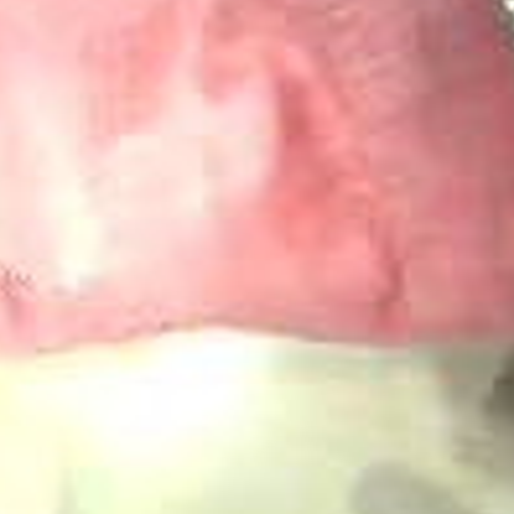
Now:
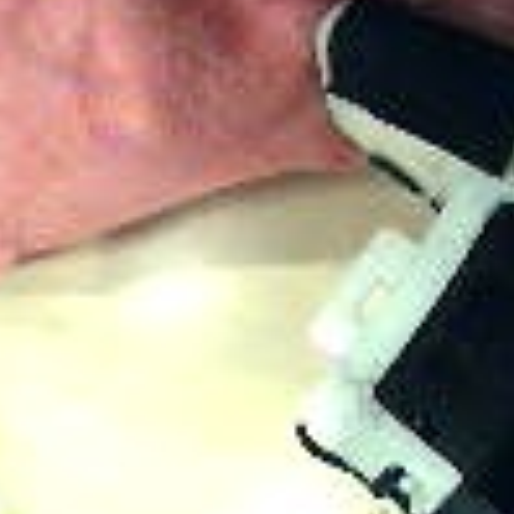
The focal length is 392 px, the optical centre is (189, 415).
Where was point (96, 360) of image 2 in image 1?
[228, 482]
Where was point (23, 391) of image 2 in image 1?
[128, 498]
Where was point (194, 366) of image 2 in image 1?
[349, 502]
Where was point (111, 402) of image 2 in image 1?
out of view
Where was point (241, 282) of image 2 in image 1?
[417, 423]
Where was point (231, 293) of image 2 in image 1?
[404, 433]
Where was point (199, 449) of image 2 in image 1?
out of view
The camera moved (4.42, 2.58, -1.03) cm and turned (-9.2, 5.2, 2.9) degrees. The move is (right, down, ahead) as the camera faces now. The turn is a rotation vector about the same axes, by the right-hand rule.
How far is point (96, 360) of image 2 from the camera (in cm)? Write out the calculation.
Match in image 1: (228, 482)
Lens distortion: small
With the camera's turn undone = (228, 482) rotated by (9.2, -5.2, -2.9) degrees = (194, 417)
Shift in x = 194 - 96 = 98 px
Pixels from centre = 194 - 189 = 5 px
Depth = (focal length · move right - pixels from centre · move ahead) / shift = (392 · 4.42 - 5 · (-1.03)) / 98 = (1732.64 - (-5.15)) / 98 = 1737.79 / 98 = 17.7 cm
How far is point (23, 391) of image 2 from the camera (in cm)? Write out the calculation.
Match in image 1: (128, 498)
Lens distortion: too large to triangulate
Estimated depth ≈ 20.7 cm
